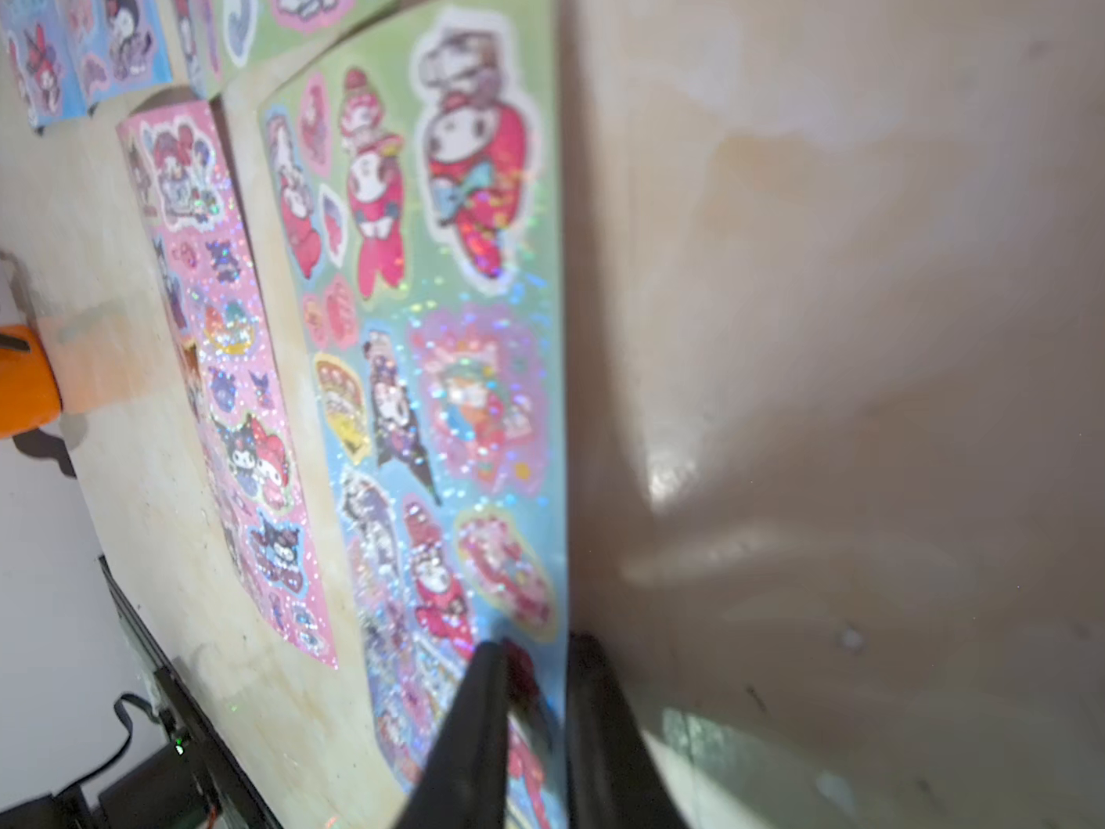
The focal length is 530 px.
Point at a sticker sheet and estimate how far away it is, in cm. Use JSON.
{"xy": [170, 138], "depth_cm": 14.7}
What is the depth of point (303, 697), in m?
0.221
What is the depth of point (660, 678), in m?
0.085
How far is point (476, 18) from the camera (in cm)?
6.9
